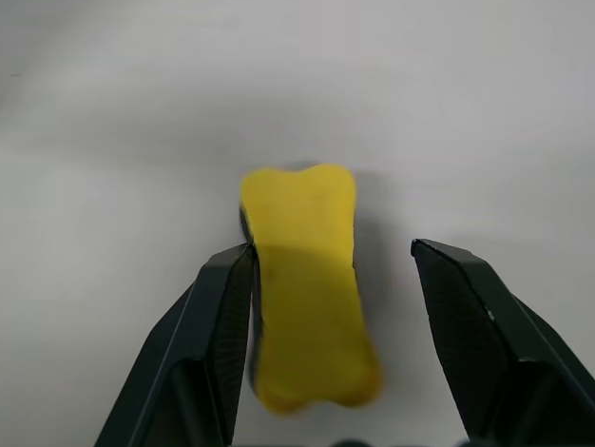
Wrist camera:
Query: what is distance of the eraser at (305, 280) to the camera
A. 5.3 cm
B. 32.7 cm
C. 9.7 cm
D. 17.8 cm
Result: C
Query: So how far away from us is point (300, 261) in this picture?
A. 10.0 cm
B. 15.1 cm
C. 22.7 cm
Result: A
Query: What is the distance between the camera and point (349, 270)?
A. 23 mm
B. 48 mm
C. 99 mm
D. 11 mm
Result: C
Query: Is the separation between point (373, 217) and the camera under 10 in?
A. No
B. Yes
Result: B
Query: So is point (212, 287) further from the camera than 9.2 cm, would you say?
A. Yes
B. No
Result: B
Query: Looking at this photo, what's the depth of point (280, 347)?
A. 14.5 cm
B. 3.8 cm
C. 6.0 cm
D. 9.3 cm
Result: D
